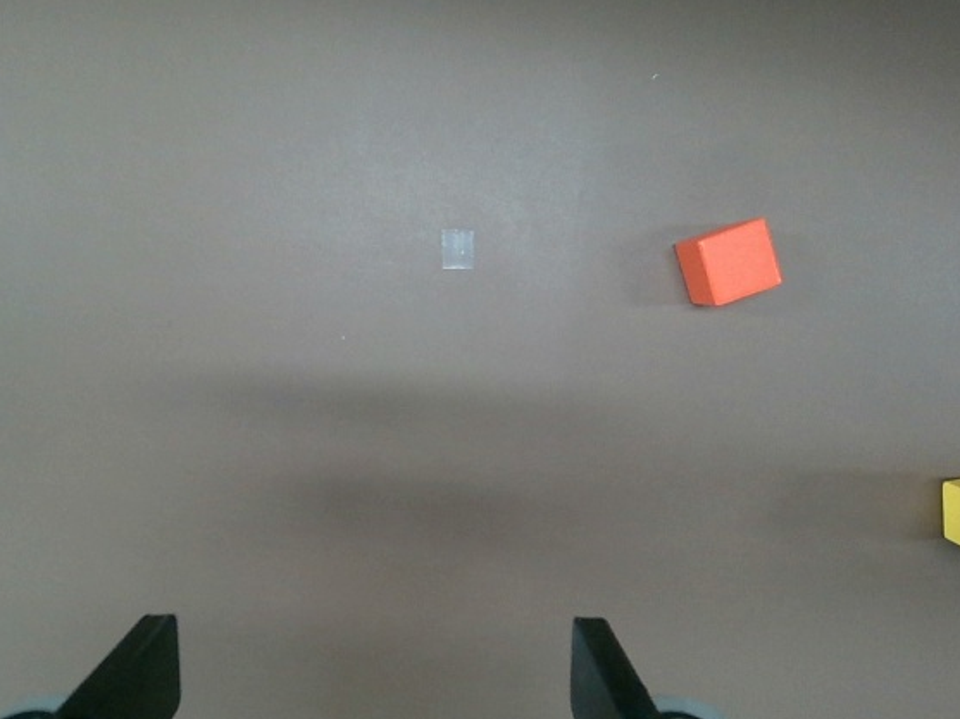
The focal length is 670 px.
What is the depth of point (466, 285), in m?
0.52
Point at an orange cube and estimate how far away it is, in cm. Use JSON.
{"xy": [729, 264], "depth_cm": 47.0}
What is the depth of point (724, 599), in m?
0.56
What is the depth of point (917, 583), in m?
0.55
